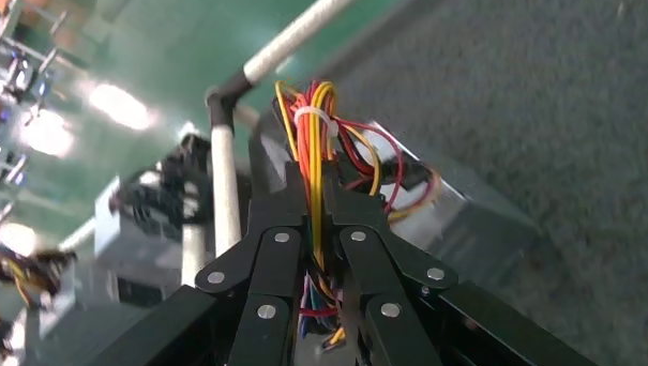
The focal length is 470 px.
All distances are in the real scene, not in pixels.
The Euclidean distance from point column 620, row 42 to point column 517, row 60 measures 78 millimetres.
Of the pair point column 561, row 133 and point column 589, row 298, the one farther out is point column 561, row 133.
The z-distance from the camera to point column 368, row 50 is 576 millimetres.
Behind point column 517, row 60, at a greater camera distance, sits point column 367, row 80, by 119 millimetres.
